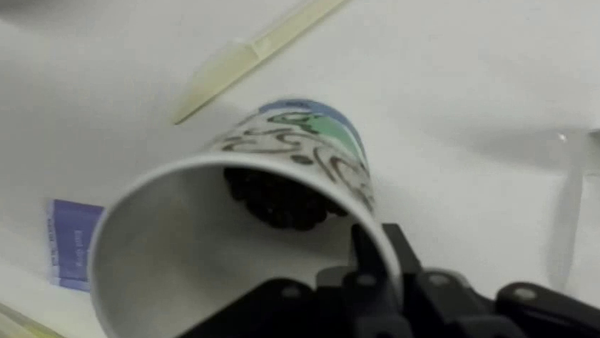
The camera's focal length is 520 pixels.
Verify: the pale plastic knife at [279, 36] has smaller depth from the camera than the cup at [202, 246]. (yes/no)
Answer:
No.
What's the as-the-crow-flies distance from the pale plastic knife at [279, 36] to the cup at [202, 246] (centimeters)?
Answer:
Roughly 13.0 centimeters in a straight line.
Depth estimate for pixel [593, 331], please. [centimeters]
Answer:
10.8 centimeters.
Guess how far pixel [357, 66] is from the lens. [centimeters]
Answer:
The camera is 28.2 centimeters from pixel [357, 66].
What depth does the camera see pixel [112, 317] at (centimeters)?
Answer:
About 15.6 centimeters from the camera.
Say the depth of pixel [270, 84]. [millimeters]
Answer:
I'd say 292 millimeters.
